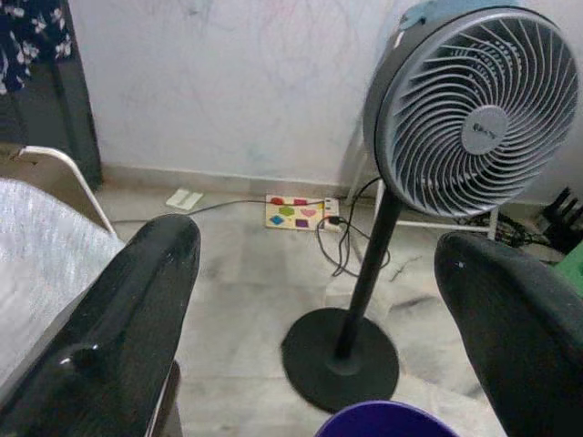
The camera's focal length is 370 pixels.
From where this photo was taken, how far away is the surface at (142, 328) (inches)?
2.5 inches
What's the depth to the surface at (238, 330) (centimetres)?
93.5 centimetres
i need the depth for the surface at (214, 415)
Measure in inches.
31.0 inches
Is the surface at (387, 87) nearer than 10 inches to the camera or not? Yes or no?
no
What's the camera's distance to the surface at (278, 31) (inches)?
43.0 inches
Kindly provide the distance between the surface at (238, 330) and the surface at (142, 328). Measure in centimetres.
91.7 centimetres
